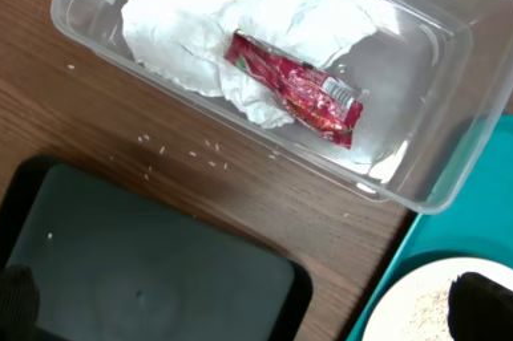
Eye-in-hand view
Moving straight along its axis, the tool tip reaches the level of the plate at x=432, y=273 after 22.7 cm.
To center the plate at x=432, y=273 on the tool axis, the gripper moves 16.9 cm to the right and 21.3 cm down.
